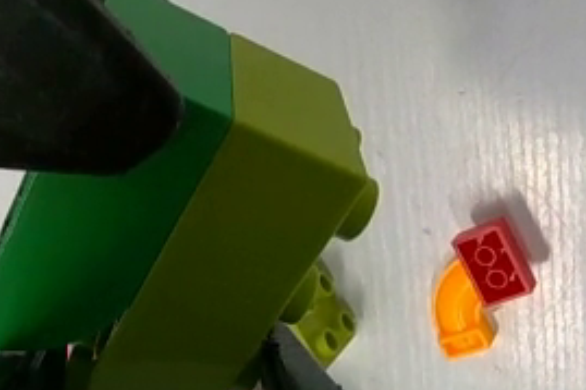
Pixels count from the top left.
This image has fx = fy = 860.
Question: If every pixel's x is replaced by the image width minus x, which side of the red square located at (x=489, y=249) does the green brick located at (x=286, y=184) land on, right or left?
Answer: Right.

Question: Of the green brick located at (x=286, y=184) or the red square, which would a right-moving sweep hit last?
Answer: The red square.

Question: A shout from the camera bounces off each object. Which of the green brick located at (x=286, y=184) or the red square sends its echo back quicker?
Answer: The green brick.

Question: Flicking between left and right images of a stereo camera here, which would appear to jump more: the red square or the green brick located at (x=286, y=184)?
Answer: The green brick.

